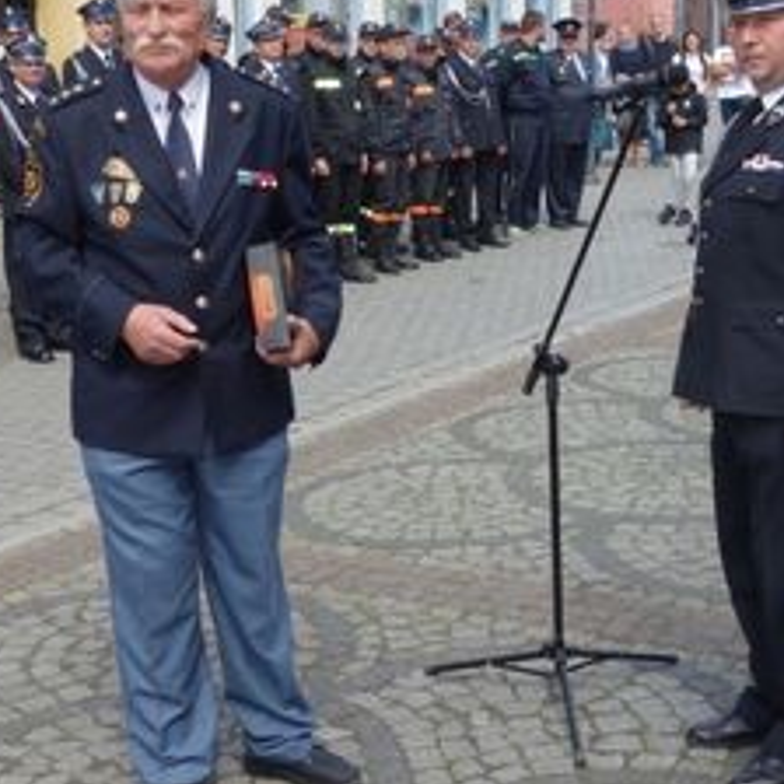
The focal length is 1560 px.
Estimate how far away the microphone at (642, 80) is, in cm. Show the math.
Edge pixels: (597, 92), (687, 73)
Actual size across the line of sight ≈ 26.2 cm
Size in pixels = √((687 − 597)² + (92 − 73)²) = 92 px
Distance = focal length × actual size ÷ size in pixels = 1560 × 26.2 ÷ 92 = 444.3 cm
